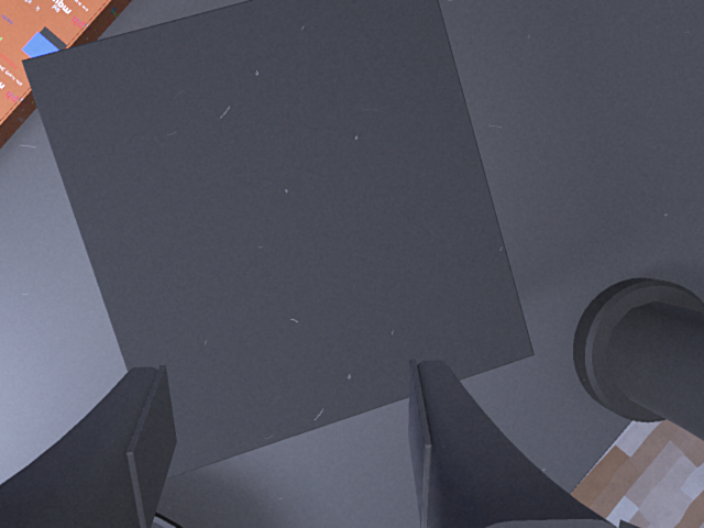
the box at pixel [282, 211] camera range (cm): 33.6
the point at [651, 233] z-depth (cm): 46.8
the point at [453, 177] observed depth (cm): 34.7
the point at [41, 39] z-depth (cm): 38.1
